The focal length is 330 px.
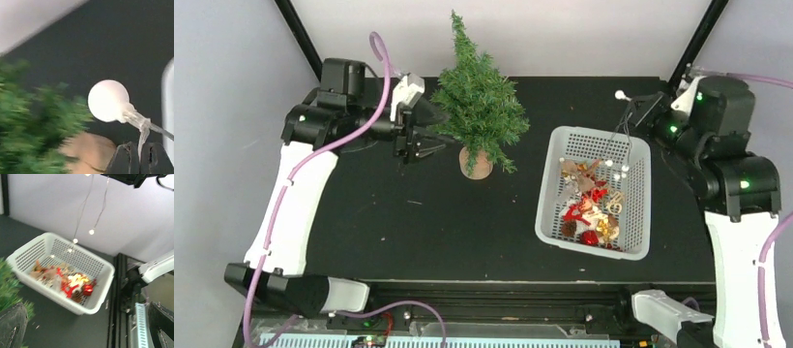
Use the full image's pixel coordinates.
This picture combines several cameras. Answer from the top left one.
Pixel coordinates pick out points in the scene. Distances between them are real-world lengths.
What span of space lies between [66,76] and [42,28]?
17.3 centimetres

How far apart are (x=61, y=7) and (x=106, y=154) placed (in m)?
0.373

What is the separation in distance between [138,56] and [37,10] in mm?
293

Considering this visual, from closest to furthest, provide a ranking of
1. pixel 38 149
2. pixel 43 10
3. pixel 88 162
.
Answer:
pixel 38 149, pixel 88 162, pixel 43 10

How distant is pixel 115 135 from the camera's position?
578 mm

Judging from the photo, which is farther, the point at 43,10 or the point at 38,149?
the point at 43,10

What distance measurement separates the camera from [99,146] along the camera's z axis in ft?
1.793

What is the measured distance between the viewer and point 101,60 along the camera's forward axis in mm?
649

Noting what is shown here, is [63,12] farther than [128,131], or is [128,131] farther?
[63,12]

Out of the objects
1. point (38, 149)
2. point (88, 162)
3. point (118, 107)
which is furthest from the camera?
point (88, 162)

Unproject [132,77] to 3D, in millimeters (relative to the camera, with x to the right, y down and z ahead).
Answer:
(83, -17, 585)

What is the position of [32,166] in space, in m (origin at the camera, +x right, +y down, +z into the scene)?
(-0.057, 0.084, 0.372)

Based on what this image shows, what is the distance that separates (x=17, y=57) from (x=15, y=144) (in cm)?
52.3

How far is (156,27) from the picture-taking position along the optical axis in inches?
22.77

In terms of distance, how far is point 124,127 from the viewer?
1.867 feet

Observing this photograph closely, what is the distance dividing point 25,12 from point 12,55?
0.484 feet

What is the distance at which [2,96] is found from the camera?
361 millimetres

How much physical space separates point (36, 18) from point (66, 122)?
46.2cm

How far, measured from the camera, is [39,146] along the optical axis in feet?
1.224

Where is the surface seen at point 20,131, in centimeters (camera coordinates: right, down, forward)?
(-6.9, 4.6, 36.5)

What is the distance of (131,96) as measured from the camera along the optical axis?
0.576m

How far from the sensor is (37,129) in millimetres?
379
